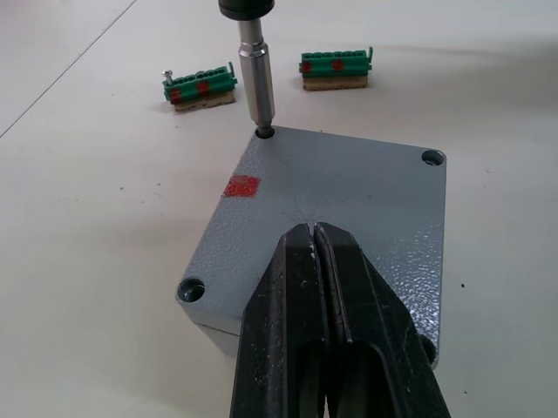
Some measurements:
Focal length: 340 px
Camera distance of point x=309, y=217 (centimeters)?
11 centimeters
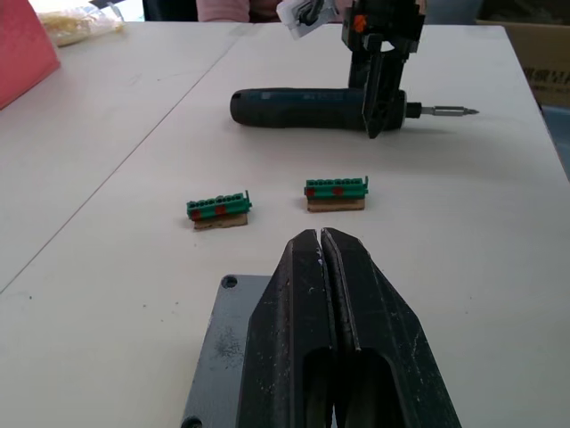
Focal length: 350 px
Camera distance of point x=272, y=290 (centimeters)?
7 centimeters
